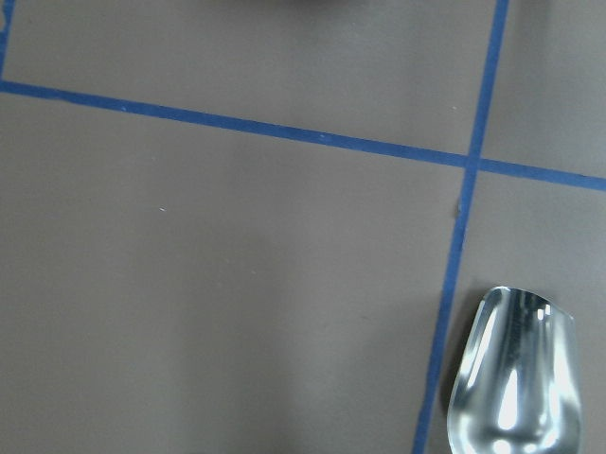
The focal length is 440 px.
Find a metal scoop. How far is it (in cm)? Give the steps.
Pixel: (514, 399)
Opposite edges: (459, 370), (577, 370)
Span in pixels = 577 - 459 = 118 px
Real span ~ 9.3 cm
Depth = focal length * real span / span in pixels = 440 * 9.3 / 118 = 34.7 cm
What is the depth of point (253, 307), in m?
0.36
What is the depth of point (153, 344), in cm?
36.1
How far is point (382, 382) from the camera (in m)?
0.35
